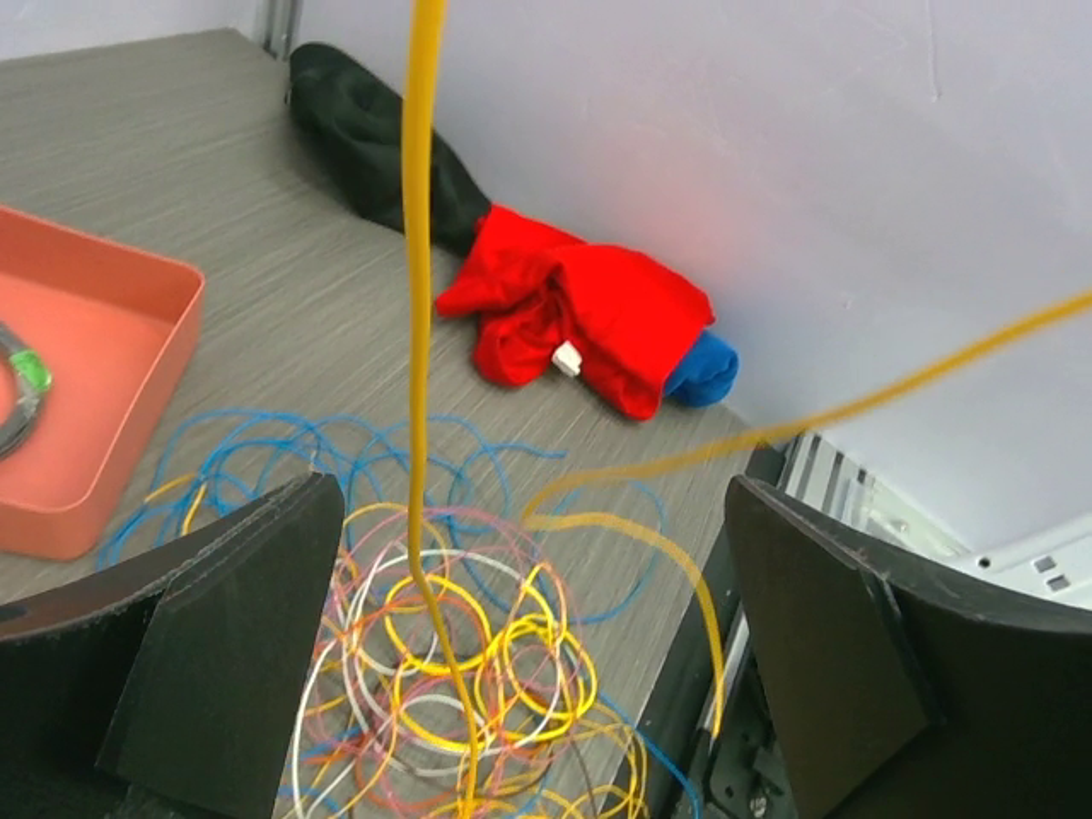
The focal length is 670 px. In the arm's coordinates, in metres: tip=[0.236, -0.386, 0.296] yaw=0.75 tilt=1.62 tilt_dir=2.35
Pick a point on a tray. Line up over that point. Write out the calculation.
Tray: pixel (108, 311)
Where the gripper would land: (320, 793)
Error right in the picture ≈ -0.201 m
Error up in the picture ≈ 0.262 m
Picture right, in the arm's axes = (cos(yaw), sin(yaw)) = (cos(0.75), sin(0.75)) = (0.732, 0.682)
Picture up, in the arm's axes = (-sin(yaw), cos(yaw)) = (-0.682, 0.732)
Move = error right · picture right + error up · picture up = -0.201 · (0.732, 0.682) + 0.262 · (-0.682, 0.732) = (-0.326, 0.055) m
Target = tip + move = (0.236, -0.386) + (-0.326, 0.055) = (-0.090, -0.331) m
Distance to move = √((-0.326)² + 0.055²) = 0.331 m
Lined up to begin with (within 0.02 m)? 0.331 ≥ 0.02, so no
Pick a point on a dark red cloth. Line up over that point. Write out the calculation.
Dark red cloth: pixel (543, 289)
Where the gripper would land: (320, 793)
Error right in the picture ≈ 0.086 m
Error up in the picture ≈ 0.364 m
Picture right, in the arm's axes = (cos(yaw), sin(yaw)) = (cos(0.75), sin(0.75)) = (0.732, 0.682)
Picture up, in the arm's axes = (-sin(yaw), cos(yaw)) = (-0.682, 0.732)
Move = error right · picture right + error up · picture up = 0.086 · (0.732, 0.682) + 0.364 · (-0.682, 0.732) = (-0.185, 0.325) m
Target = tip + move = (0.236, -0.386) + (-0.185, 0.325) = (0.051, -0.061) m
Distance to move = √((-0.185)² + 0.325²) = 0.374 m
Lined up to begin with (within 0.02 m)? 0.374 ≥ 0.02, so no
